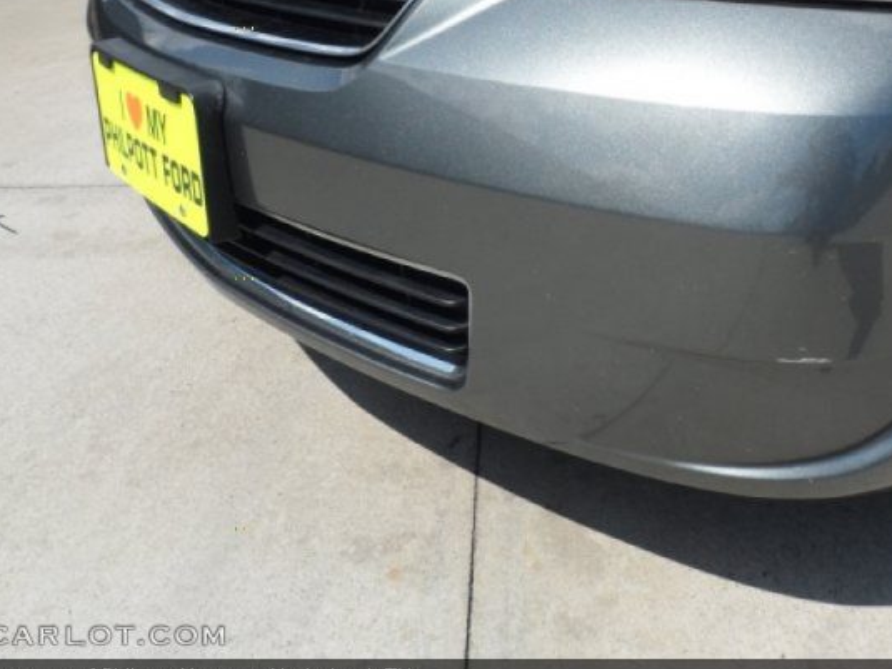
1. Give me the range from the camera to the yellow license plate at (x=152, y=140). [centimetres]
I'd say 148 centimetres.
